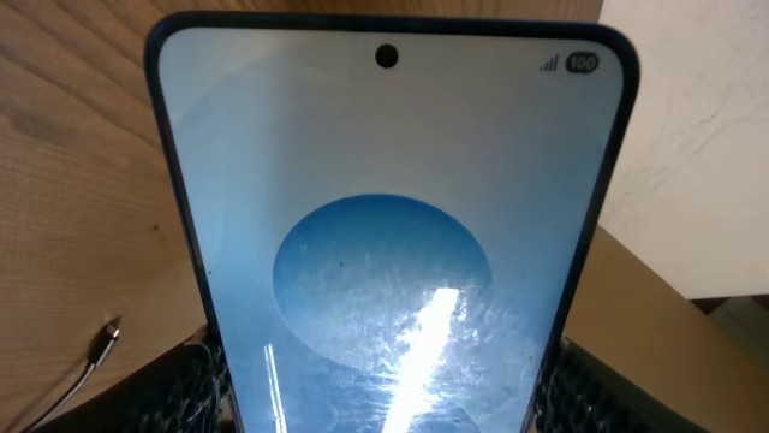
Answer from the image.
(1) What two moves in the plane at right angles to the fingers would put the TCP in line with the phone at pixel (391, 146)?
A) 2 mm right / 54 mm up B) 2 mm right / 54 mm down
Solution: A)
